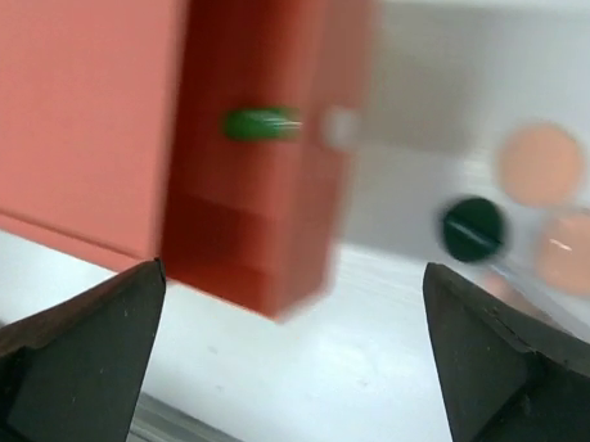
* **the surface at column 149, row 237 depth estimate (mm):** 255
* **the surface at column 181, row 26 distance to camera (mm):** 237
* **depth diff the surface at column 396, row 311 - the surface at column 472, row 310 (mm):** 324
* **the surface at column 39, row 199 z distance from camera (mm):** 292
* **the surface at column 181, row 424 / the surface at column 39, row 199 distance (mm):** 354
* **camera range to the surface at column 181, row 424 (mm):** 556
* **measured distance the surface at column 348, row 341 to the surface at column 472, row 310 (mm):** 359
